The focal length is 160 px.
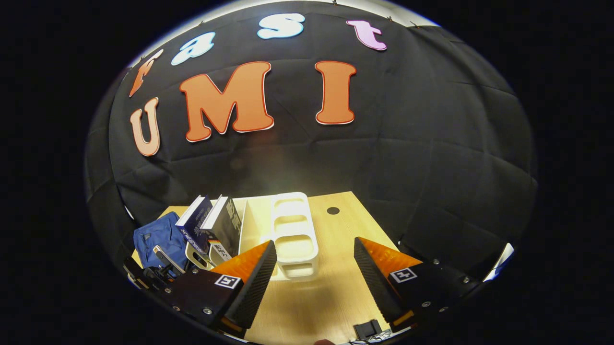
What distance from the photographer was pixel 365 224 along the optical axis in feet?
1.782

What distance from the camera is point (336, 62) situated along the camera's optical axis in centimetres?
44.4

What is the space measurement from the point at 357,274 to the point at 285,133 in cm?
58.9

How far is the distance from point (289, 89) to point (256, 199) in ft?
1.456

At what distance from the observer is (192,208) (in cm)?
30.2

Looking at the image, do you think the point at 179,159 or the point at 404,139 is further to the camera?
the point at 404,139

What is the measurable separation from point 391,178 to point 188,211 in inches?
35.14

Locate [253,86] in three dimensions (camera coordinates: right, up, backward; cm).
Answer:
(-19.1, 36.1, -43.4)

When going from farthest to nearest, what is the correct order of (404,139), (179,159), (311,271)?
(404,139)
(179,159)
(311,271)

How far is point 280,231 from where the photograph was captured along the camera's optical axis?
14.15 inches

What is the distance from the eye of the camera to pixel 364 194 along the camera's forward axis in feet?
2.640

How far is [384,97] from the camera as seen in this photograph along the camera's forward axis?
0.554m

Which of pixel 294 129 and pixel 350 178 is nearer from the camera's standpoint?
pixel 294 129

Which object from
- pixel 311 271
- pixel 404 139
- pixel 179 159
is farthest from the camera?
pixel 404 139

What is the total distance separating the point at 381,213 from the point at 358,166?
1.393 feet

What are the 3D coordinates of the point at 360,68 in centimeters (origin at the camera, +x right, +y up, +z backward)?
(23.0, 52.5, -47.4)

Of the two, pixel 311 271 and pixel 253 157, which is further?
pixel 253 157

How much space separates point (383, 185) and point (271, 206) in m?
0.644

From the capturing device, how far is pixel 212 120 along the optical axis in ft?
1.512

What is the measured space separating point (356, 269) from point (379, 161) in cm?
56.7

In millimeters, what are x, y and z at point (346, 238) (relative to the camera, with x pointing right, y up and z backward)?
(134, -245, -481)

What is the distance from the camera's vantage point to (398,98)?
22.17 inches

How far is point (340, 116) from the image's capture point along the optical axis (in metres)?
0.562
